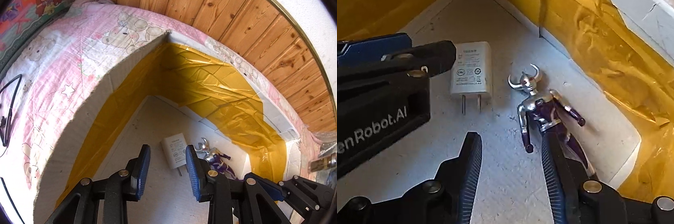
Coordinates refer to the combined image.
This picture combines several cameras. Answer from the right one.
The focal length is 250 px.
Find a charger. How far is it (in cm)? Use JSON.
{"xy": [470, 72], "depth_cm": 18.8}
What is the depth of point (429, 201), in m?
0.068
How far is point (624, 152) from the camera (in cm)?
17.6
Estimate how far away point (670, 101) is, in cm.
12.1
